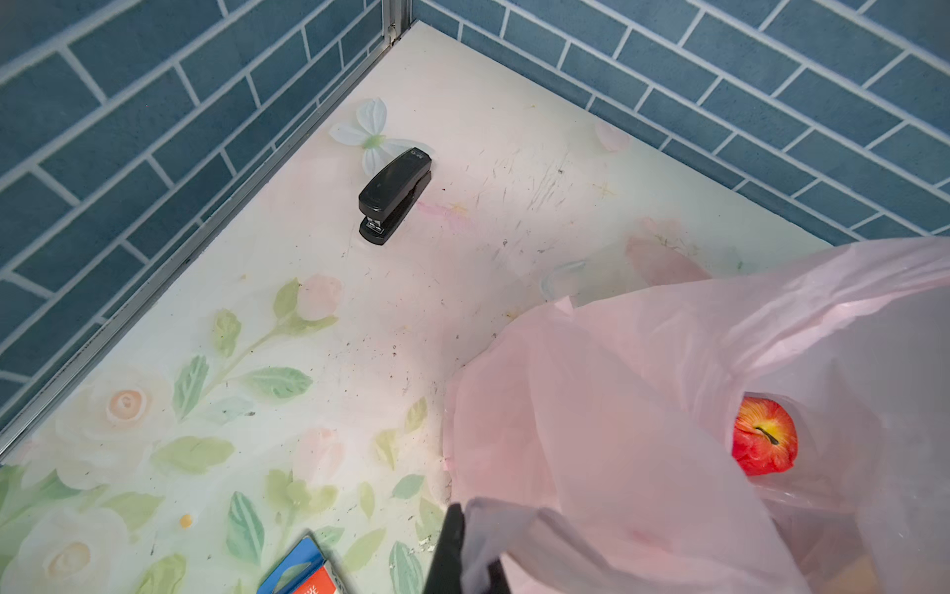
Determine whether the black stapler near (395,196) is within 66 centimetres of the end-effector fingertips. yep
